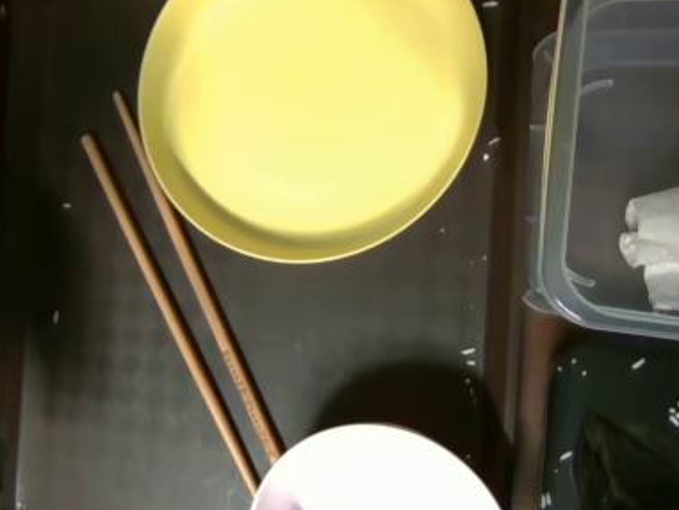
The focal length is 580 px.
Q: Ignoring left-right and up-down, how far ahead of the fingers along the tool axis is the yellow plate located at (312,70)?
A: about 25.7 cm
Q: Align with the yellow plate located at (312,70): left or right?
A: right
